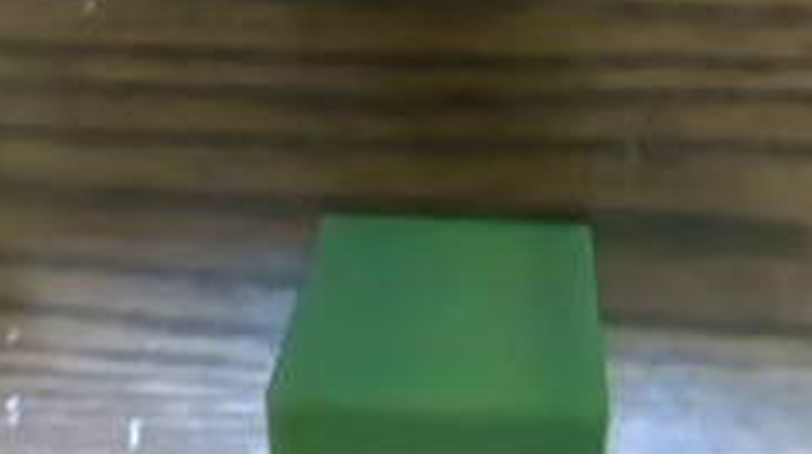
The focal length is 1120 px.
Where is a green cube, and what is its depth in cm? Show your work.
Position in the image: (438, 387)
Edge pixels: (269, 424), (607, 440)
Span in the image = sqrt((607 - 269)^2 + (440 - 424)^2) = 338 px
Physical span: about 2.6 cm
Depth = focal length * physical span / span in the image = 1120 * 2.6 / 338 = 8.6 cm
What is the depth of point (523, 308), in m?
0.095
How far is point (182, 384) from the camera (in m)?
0.116
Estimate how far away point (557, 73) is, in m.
0.100
